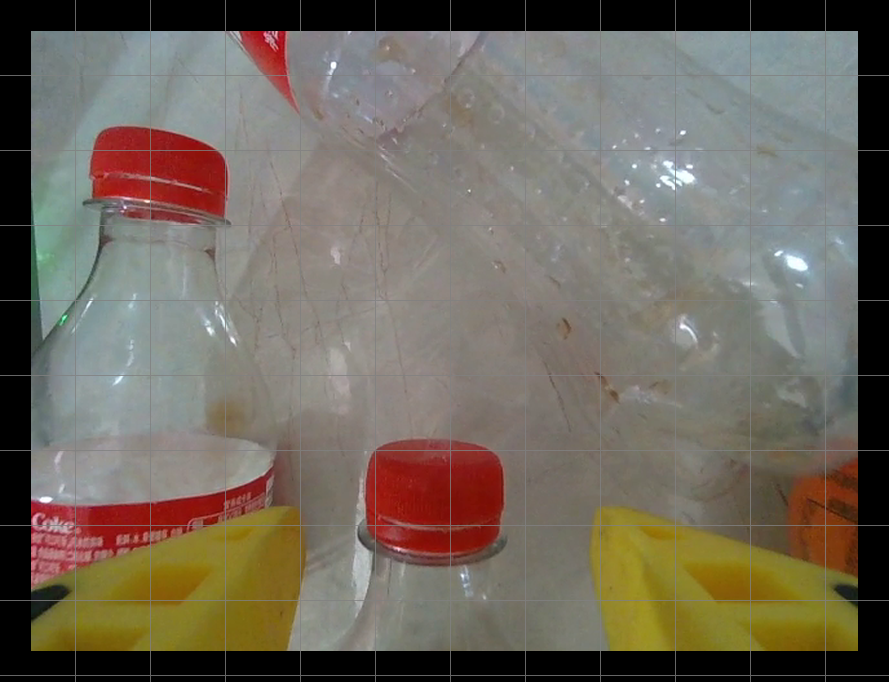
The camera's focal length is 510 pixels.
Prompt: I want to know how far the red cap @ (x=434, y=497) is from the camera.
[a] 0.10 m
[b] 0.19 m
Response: a

